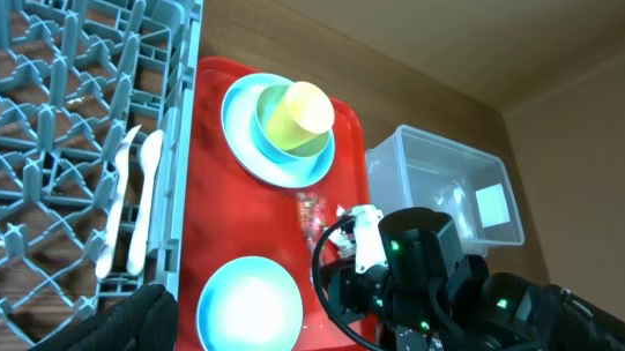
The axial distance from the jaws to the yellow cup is 39cm.
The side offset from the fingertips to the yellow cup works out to 7cm to the left.
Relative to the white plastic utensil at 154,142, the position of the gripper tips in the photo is lower.
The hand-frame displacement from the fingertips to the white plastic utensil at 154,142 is 22cm to the left, 8cm down and 30cm forward.
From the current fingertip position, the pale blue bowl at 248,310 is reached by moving 12cm to the left, 26cm down and 24cm forward.
